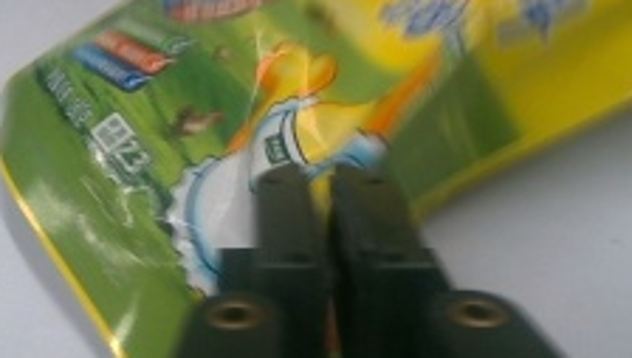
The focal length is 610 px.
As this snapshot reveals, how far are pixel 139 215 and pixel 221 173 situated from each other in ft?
0.061

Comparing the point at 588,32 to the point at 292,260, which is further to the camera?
the point at 588,32

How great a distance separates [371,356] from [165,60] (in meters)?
0.101

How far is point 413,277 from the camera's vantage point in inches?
3.01

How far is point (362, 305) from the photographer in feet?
0.252

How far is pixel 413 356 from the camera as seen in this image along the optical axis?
0.249ft

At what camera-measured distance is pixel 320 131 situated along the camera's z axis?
4.98 inches

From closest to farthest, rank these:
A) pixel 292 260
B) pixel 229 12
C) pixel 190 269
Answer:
pixel 292 260 → pixel 190 269 → pixel 229 12

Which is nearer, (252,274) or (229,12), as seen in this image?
(252,274)

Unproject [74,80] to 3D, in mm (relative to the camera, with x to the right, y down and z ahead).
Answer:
(-62, -25, 152)

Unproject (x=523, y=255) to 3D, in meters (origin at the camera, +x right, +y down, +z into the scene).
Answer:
(0.045, 0.017, 0.140)

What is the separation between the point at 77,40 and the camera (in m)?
0.162

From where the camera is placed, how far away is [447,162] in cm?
12.9

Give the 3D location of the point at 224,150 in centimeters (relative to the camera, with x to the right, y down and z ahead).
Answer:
(-2.0, -0.6, 13.0)

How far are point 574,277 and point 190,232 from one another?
0.082 m

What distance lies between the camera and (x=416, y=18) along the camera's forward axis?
0.147m

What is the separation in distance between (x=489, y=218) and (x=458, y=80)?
0.118ft

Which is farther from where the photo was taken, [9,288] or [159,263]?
[9,288]

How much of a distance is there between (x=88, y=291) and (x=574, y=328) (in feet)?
0.318

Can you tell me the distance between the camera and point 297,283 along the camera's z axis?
0.252 ft

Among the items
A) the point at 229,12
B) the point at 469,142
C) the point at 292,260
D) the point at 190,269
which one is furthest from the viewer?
the point at 229,12

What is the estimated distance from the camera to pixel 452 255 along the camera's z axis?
0.140 meters

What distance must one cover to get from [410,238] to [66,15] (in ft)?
0.557
